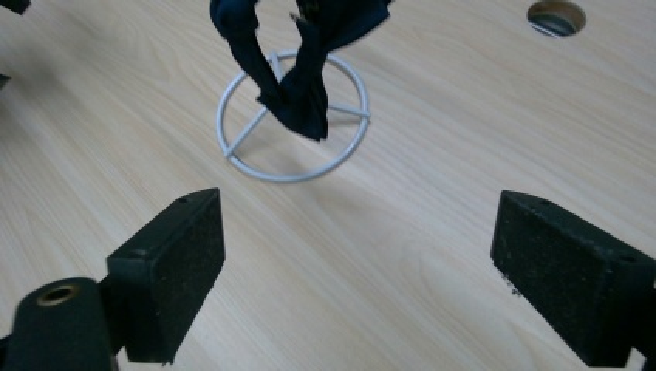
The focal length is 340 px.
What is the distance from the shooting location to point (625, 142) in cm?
25.2

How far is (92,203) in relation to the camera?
286mm

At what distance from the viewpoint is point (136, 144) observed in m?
0.303

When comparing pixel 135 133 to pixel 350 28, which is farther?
pixel 135 133

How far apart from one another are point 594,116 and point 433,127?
0.124 metres

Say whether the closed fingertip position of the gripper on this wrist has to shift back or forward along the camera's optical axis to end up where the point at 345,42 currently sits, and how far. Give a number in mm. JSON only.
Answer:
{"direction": "forward", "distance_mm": 60}

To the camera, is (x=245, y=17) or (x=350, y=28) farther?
(x=350, y=28)

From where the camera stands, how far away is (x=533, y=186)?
0.813 feet

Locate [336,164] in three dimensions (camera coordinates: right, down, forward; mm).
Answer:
(8, -17, 270)

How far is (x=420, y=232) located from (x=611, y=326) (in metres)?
0.179

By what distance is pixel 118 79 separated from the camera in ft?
1.113

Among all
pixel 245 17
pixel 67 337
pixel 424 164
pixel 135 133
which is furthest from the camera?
pixel 135 133

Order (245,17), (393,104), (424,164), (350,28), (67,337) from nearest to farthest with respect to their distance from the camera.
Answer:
(67,337), (245,17), (350,28), (424,164), (393,104)

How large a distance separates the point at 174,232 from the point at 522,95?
296 millimetres

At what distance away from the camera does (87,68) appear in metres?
0.352

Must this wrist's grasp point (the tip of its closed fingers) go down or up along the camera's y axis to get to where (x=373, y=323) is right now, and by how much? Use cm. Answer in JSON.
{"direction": "down", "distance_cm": 8.4}

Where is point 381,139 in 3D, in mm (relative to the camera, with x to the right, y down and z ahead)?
(45, -38, 276)

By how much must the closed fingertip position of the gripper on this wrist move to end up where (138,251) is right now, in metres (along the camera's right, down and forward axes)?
(-0.045, 0.004, -0.048)

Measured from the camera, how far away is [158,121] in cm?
31.1

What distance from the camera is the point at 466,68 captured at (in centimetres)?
29.3

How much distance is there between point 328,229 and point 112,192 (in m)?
0.191

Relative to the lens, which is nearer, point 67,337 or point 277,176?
point 67,337

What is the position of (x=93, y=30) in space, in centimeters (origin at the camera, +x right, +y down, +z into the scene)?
(-26.2, -17.6, 37.5)

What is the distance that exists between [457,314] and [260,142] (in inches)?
7.85

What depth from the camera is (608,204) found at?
23.7 centimetres

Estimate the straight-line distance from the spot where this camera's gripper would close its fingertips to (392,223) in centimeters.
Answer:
14.3

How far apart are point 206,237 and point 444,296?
0.623 ft
